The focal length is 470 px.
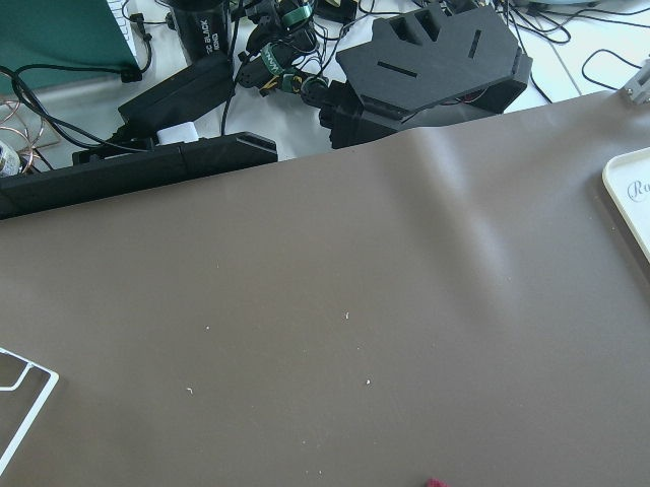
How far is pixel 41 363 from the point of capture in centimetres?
46.5

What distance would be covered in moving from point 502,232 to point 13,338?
1.767ft

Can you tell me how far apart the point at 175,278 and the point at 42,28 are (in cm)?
36.0

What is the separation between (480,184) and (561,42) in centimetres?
42.7

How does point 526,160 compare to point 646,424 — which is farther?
point 526,160

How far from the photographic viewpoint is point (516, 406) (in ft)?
1.590

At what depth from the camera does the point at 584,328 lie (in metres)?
0.521

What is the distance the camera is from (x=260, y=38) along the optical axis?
68.3 centimetres

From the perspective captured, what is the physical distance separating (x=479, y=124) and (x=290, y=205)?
0.271m

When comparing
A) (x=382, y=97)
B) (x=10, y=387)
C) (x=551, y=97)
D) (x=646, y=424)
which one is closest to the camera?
(x=10, y=387)

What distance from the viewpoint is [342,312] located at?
507 millimetres

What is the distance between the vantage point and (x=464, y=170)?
0.584 meters

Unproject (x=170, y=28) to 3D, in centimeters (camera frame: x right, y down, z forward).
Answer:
(-24.8, -34.7, 75.3)

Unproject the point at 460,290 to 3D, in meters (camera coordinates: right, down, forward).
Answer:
(0.150, 0.050, 0.526)

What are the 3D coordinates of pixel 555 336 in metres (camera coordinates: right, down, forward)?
(0.250, 0.098, 0.515)

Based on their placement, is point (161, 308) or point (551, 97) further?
point (551, 97)

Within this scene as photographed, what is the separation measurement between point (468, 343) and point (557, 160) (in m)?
0.273

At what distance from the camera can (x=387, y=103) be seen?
58.8cm

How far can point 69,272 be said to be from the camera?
50.1 cm

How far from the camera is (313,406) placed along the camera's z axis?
0.470 meters

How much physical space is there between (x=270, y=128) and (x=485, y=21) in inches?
13.30

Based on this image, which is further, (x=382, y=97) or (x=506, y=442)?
(x=382, y=97)

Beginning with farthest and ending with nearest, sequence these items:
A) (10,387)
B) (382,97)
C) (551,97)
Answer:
1. (551,97)
2. (382,97)
3. (10,387)
